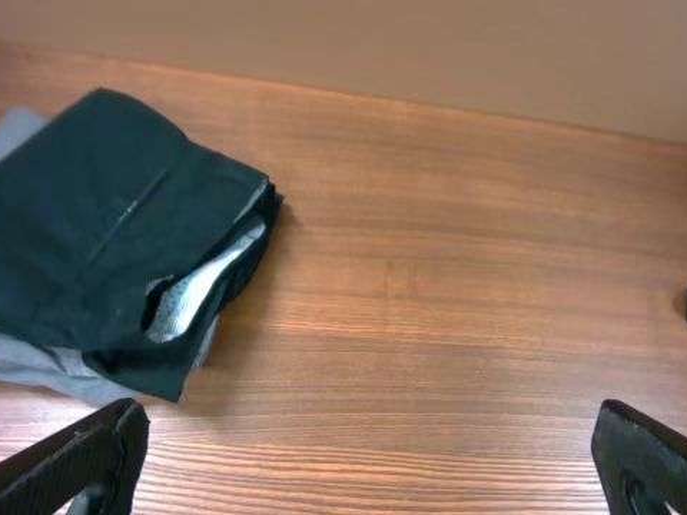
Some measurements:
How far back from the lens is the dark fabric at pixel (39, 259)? Approximately 40.5cm.
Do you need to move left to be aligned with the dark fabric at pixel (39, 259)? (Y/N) Y.
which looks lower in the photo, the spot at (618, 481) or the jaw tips The spot at (618, 481).
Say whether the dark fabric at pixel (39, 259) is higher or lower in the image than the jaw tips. Higher.
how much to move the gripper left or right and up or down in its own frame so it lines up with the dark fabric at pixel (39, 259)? Left by 29.4cm, then down by 10.6cm.
